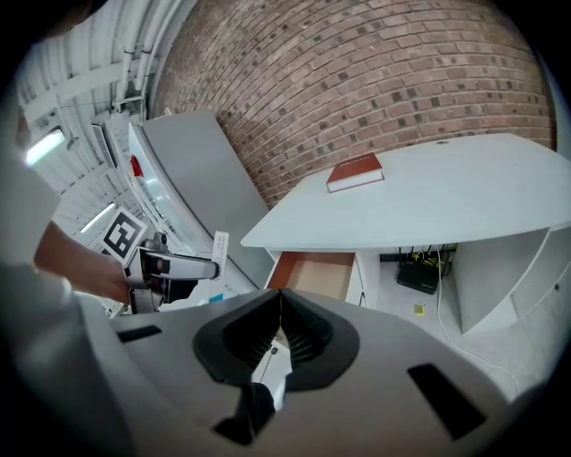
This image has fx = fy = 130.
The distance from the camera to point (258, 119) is 72 centimeters.
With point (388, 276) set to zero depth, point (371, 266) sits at -30 centimeters.
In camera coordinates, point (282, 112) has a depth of 64 centimeters.
